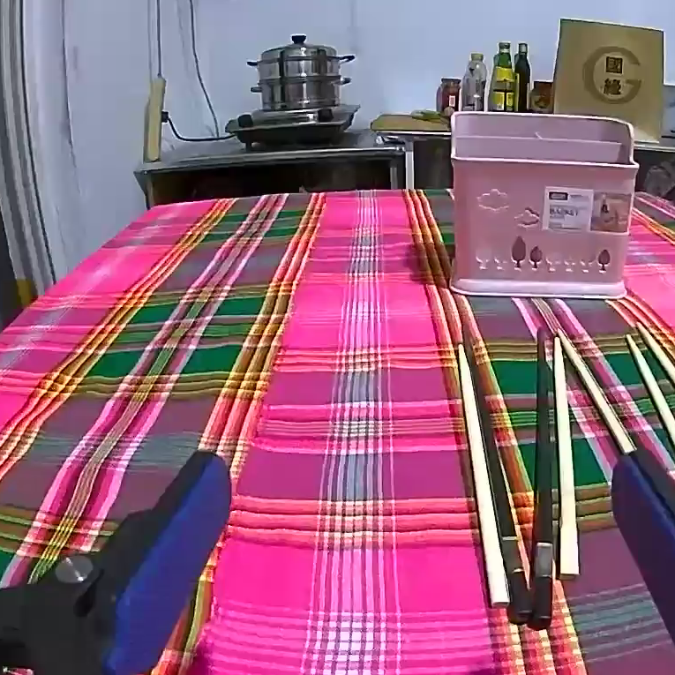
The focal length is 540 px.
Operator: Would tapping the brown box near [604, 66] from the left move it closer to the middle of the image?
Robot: No.
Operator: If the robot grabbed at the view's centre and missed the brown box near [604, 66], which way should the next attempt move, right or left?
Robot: Right.
